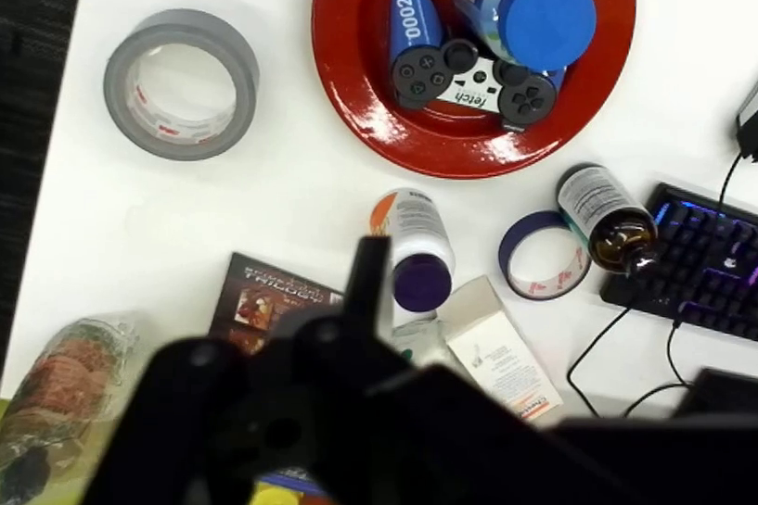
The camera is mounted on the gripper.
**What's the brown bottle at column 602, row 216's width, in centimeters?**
Something like 5.4 centimeters.

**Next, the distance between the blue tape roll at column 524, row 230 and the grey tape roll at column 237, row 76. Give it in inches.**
I get 11.6 inches.

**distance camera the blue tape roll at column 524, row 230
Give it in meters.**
Somewhere near 0.639 meters.

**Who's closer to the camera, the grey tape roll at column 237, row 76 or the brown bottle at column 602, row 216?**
It looks like the grey tape roll is nearer.

